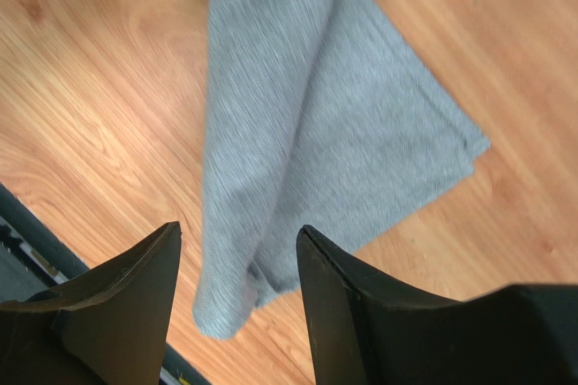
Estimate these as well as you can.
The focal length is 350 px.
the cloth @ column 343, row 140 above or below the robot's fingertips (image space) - Above
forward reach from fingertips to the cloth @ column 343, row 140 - 8.6 centimeters
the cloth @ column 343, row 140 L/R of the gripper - Right
